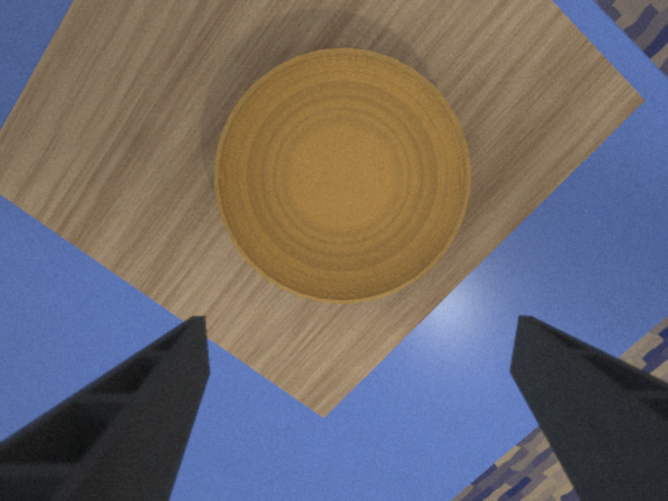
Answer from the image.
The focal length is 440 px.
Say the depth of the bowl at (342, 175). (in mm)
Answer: about 350 mm
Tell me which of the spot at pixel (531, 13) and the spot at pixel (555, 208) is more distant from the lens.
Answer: the spot at pixel (555, 208)
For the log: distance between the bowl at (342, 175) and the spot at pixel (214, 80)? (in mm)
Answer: about 119 mm
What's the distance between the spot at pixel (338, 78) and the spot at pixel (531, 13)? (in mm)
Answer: about 145 mm
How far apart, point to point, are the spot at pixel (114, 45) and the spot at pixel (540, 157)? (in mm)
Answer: about 332 mm
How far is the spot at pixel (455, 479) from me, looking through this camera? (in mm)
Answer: about 455 mm
